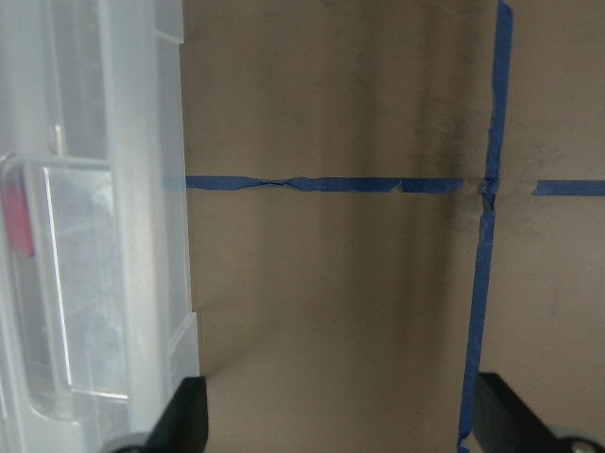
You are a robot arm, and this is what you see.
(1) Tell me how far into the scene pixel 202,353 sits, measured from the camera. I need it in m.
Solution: roughly 0.345 m
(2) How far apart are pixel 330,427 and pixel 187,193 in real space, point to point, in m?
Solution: roughly 0.214 m
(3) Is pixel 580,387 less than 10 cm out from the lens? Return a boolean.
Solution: false
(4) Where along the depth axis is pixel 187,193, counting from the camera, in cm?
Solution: roughly 31.3 cm
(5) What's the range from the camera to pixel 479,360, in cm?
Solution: roughly 31.9 cm
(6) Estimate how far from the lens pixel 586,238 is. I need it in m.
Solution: roughly 0.290 m
